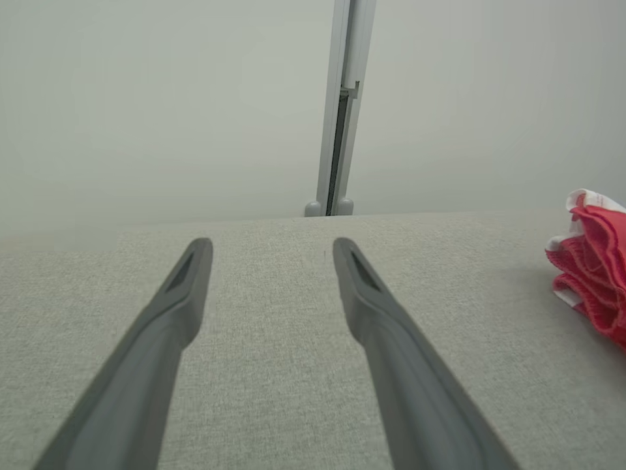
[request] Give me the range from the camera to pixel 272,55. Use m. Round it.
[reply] 0.58 m.
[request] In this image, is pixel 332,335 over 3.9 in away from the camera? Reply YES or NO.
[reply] YES.
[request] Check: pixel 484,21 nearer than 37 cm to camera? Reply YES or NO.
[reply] NO.
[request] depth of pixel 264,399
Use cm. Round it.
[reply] 19 cm.
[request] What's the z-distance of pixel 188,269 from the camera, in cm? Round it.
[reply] 9 cm.
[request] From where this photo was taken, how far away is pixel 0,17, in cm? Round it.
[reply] 44 cm.
